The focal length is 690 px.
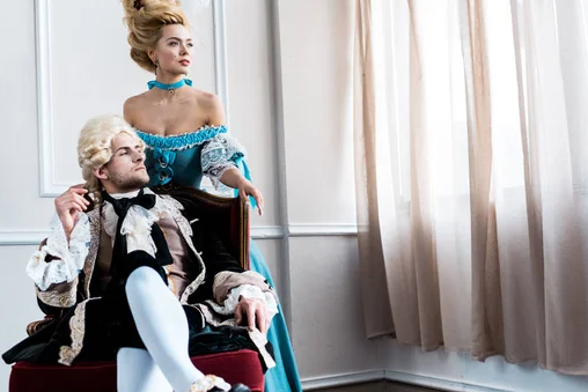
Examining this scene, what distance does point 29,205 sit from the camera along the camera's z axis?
9.21 ft

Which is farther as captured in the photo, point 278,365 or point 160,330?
point 278,365

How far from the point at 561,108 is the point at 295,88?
138 cm

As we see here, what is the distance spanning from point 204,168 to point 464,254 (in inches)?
50.0

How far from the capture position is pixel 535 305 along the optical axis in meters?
2.50

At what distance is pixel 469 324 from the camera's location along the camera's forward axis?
2.89 metres

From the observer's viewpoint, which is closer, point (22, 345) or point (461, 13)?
point (22, 345)

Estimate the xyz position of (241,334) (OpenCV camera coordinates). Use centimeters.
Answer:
(-13, 35, 173)

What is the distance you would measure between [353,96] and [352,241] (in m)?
0.73

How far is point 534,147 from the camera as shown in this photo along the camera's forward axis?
2.53m

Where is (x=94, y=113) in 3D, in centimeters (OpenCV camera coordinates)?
(-86, -35, 299)

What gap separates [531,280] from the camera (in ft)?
8.30

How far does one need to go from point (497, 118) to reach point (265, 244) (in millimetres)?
1237

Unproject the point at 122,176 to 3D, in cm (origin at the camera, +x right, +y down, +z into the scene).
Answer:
(-47, -5, 192)

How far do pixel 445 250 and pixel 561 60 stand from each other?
0.95 metres

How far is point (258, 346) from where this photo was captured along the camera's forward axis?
172 cm

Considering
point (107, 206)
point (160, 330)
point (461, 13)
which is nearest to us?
point (160, 330)

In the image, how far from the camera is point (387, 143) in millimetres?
3398

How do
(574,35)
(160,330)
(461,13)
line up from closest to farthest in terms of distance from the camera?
(160,330) → (574,35) → (461,13)

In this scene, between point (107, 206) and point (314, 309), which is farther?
point (314, 309)

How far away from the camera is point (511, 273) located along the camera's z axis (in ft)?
8.62

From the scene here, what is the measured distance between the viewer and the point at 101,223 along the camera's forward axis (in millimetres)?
1893

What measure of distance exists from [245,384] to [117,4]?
206 cm
